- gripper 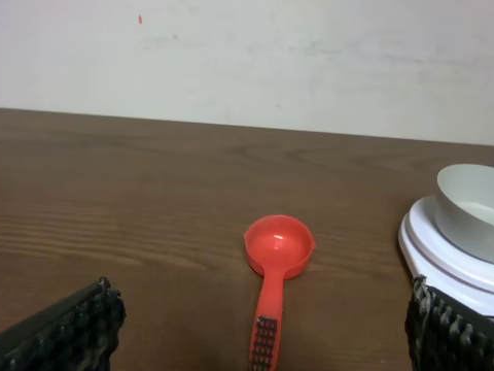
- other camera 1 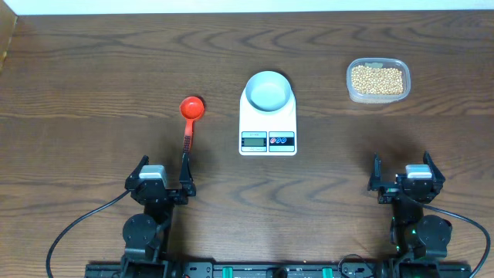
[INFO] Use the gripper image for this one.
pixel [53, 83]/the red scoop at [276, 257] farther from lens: pixel [53, 83]
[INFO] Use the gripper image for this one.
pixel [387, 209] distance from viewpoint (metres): 0.41
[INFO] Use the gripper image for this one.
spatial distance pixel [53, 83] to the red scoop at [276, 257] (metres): 0.52
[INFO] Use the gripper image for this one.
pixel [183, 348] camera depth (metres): 0.25
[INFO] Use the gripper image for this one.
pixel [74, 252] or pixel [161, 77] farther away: pixel [161, 77]
